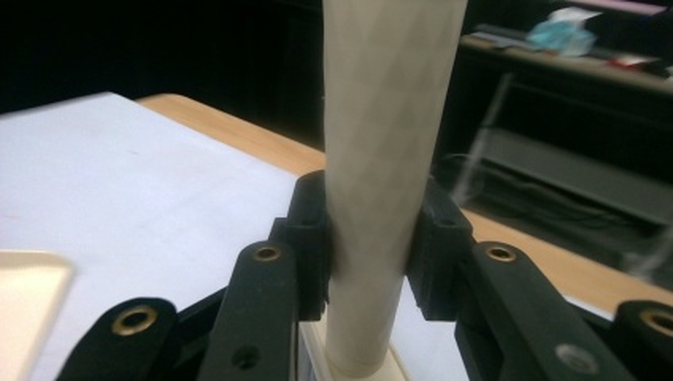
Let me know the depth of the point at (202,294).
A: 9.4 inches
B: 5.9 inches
A: 9.4 inches
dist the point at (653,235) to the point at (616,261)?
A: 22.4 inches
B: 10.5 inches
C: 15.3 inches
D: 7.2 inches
B: 10.5 inches
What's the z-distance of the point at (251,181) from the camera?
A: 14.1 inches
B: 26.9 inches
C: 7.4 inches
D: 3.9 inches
A: 14.1 inches
